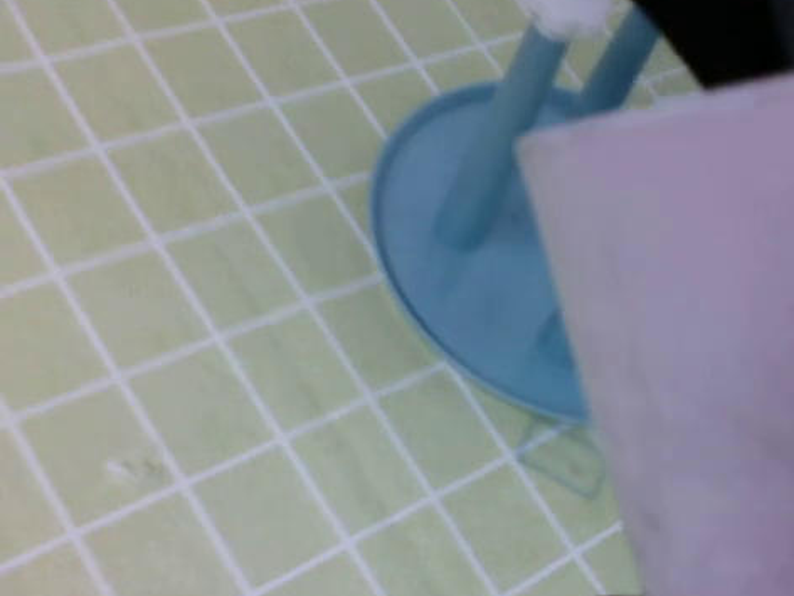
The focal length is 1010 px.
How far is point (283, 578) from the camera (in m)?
0.38
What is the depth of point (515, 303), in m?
0.47
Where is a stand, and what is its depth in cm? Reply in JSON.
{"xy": [456, 295], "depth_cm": 46.3}
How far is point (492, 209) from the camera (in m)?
0.46
